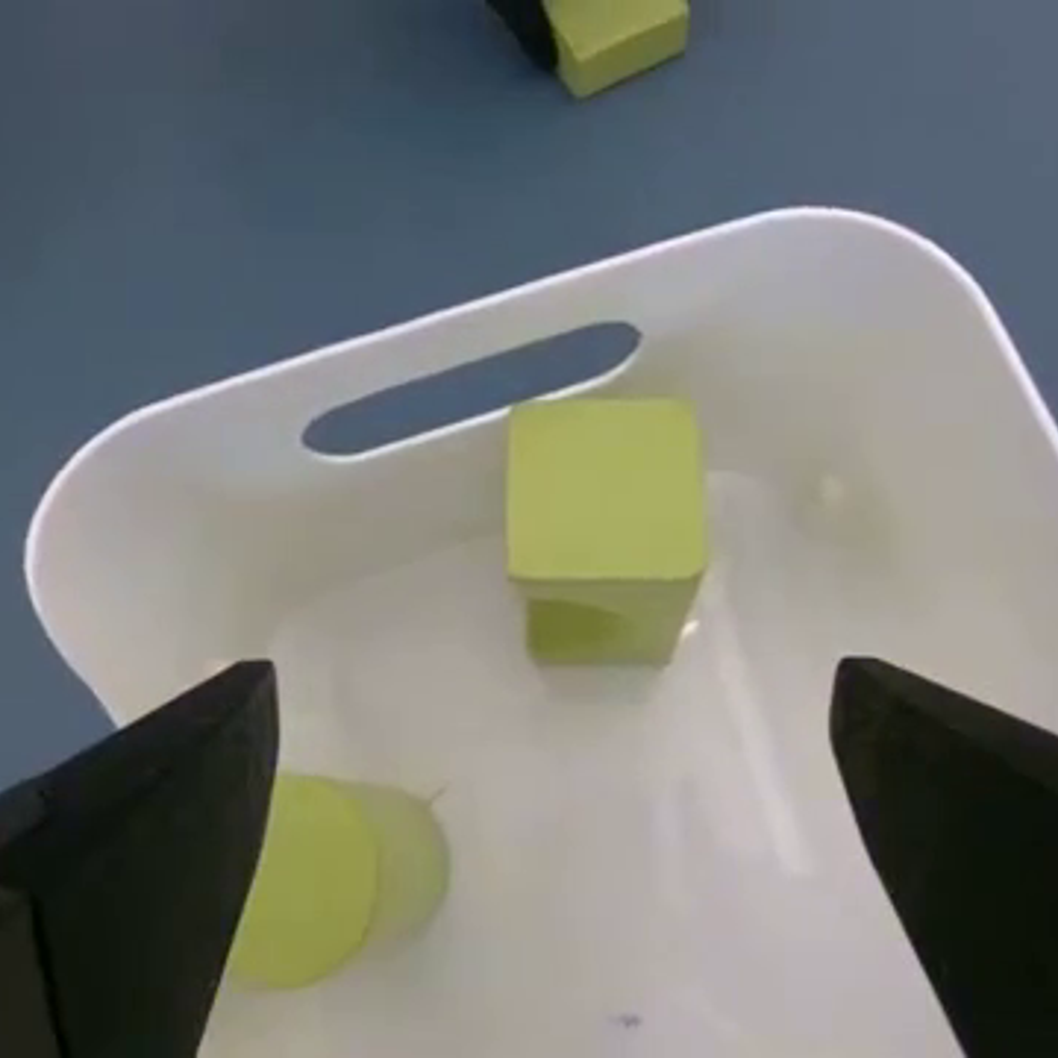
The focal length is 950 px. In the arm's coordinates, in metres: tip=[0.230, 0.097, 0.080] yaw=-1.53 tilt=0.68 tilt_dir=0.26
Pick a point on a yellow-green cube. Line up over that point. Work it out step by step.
Yellow-green cube: pixel (606, 524)
Where the gripper would land: (591, 750)
Offset right in the picture ≈ 0.006 m
Offset up in the picture ≈ 0.029 m
Picture right, in the arm's axes = (cos(yaw), sin(yaw)) = (cos(-1.53), sin(-1.53)) = (0.041, -0.999)
Picture up, in the arm's axes = (-sin(yaw), cos(yaw)) = (0.999, 0.041)
Move = offset right × picture right + offset up × picture up = 0.006 × (0.041, -0.999) + 0.029 × (0.999, 0.041) = (0.029, -0.005) m
Target = tip + move = (0.230, 0.097) + (0.029, -0.005) = (0.259, 0.092) m
Length of the move = √(0.029² + (-0.005)²) = 0.029 m
Already lined up (within 0.02 m)? 0.029 ≥ 0.02, so no
